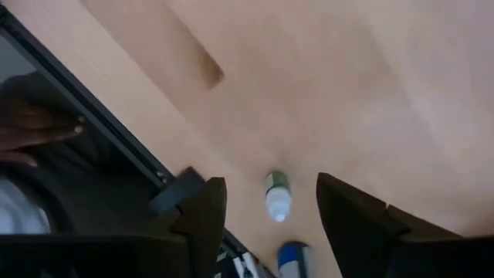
How wide do my fingers need to spread to hold the green-capped bottle at (278,197)? No need to be exact.
18 millimetres.
distance from camera to the black frame rail at (122,140)?
A: 198 millimetres B: 404 millimetres C: 576 millimetres D: 283 millimetres
A
